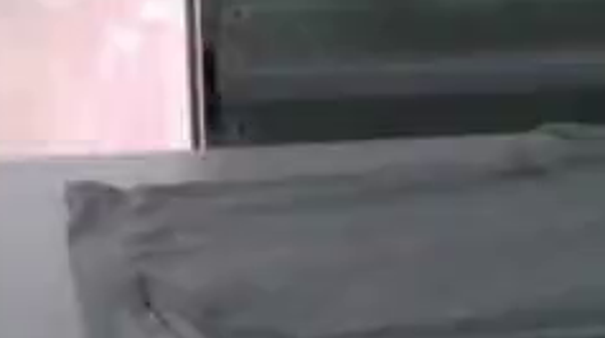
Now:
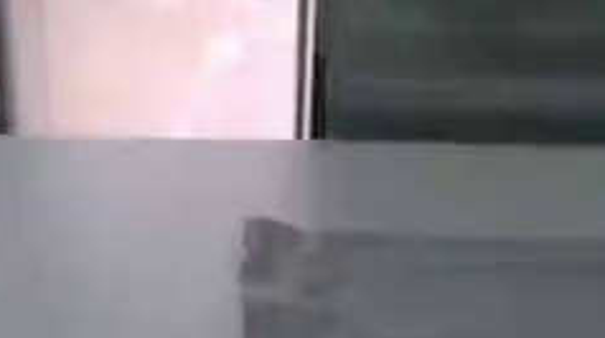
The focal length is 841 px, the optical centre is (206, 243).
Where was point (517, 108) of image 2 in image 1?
[427, 89]
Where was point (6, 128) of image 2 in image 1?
out of view
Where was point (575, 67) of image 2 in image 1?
[484, 41]
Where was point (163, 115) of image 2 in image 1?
[49, 120]
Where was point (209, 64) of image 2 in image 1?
[95, 61]
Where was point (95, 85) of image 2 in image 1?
out of view
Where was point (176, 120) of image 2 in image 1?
[64, 124]
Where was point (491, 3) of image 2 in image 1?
out of view
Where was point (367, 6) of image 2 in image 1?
out of view
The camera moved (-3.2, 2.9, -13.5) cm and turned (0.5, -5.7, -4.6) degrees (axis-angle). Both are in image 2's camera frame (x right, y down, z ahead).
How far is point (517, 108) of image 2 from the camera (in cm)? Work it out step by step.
Match in image 1: (427, 89)
Lens distortion: small
Corrected for the turn = (427, 89) rotated by (-0.5, 5.7, 4.6) degrees = (531, 114)
Parallax in x = 531 - 517 = 14 px
Pixels from centre = 531 - 206 = 325 px
Depth = (focal length * move right - pixels from centre * move ahead) / parallax = (841 * (-3.2) - 325 * (-13.5)) / 14 = (-2691.2 - (-4387.5)) / 14 = 1696.3 / 14 = 121.2 cm
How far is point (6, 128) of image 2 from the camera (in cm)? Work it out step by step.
Match in image 1: out of view, so can't triangulate
Depth by eye ~ 195.9 cm
